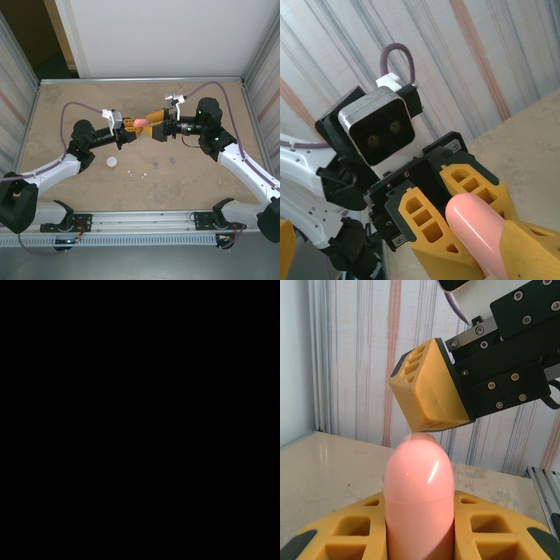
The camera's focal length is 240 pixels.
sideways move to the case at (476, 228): 3.8 centimetres right
